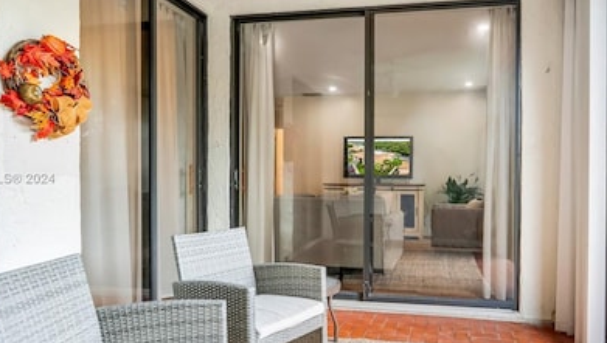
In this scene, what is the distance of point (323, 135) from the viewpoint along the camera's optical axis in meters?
3.79

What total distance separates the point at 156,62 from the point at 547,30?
2.89m

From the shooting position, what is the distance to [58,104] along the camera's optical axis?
7.55 ft

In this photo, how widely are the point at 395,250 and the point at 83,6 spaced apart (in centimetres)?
278

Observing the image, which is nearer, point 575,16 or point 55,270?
point 55,270

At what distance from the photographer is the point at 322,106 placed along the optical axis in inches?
149

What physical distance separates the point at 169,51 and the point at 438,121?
2190 mm

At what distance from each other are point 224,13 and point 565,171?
306 cm

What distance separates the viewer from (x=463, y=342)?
9.11ft

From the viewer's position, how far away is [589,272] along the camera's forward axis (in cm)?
234

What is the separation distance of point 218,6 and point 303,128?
4.26 feet

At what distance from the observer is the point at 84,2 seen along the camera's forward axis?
111 inches

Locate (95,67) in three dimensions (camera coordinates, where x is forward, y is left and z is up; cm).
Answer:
(289, 126, 64)

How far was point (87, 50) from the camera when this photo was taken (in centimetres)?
284

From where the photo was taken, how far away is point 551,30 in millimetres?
3098

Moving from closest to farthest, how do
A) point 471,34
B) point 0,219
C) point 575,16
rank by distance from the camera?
point 0,219 < point 575,16 < point 471,34

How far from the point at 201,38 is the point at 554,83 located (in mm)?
2933

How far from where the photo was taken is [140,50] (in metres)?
3.27

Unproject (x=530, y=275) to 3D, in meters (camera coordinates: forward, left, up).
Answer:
(3.14, -1.73, -0.79)

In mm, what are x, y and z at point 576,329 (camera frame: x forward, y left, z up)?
(2546, -1711, -989)

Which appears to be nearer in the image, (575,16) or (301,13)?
(575,16)

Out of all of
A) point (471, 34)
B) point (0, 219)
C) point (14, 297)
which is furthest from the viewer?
point (471, 34)

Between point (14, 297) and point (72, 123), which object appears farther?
point (72, 123)
